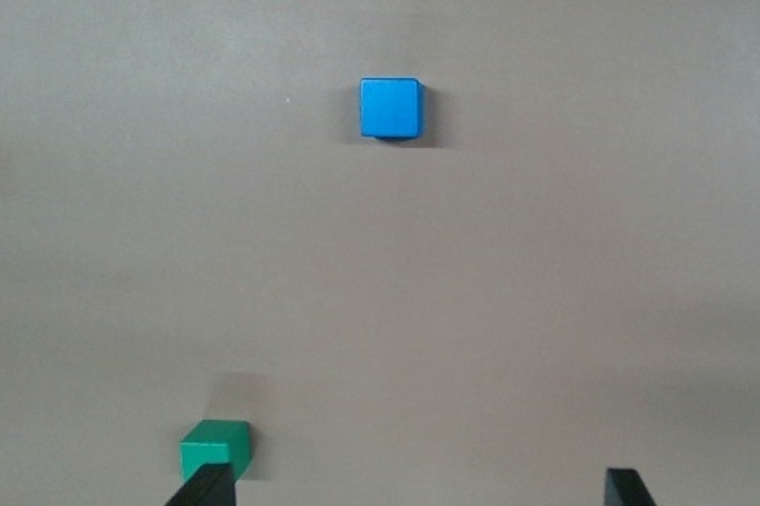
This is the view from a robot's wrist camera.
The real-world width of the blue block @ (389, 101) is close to 5.3 centimeters.
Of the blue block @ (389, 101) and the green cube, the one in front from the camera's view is the blue block.
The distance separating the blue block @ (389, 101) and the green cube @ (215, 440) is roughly 37.0 centimeters.
